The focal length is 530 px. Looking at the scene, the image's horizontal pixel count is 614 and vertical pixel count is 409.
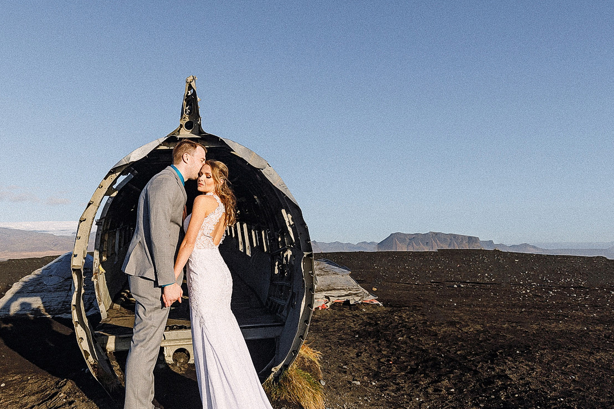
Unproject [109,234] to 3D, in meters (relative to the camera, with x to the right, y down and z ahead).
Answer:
(-3.48, 0.56, 8.86)

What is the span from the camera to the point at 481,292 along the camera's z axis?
13905 millimetres

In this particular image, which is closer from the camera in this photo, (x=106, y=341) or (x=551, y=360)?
(x=106, y=341)

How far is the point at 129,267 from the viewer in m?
4.13

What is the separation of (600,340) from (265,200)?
535 centimetres

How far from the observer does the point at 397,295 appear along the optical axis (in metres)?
13.1

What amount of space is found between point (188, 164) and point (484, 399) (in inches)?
156

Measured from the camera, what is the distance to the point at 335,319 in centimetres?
996

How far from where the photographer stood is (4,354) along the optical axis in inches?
272

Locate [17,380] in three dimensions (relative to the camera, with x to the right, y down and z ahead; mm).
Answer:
(-3378, 2064, 5895)

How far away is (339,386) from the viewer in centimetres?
625

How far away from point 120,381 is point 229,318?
2.03 meters

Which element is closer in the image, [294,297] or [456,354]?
[294,297]

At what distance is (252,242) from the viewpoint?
997cm

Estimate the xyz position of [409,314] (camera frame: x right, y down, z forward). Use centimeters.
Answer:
(184, 206, 1065)

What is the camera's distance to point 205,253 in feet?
14.0

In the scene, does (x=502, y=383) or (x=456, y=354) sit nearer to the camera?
(x=502, y=383)

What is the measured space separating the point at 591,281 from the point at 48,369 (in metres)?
14.6

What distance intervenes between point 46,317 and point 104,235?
7.67 feet

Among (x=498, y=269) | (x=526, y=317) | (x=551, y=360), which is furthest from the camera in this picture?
(x=498, y=269)

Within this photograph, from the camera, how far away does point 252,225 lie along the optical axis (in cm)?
971

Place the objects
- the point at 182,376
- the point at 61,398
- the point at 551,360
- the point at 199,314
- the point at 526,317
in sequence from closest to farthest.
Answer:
the point at 199,314 < the point at 61,398 < the point at 182,376 < the point at 551,360 < the point at 526,317

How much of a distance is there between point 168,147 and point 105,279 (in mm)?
2965
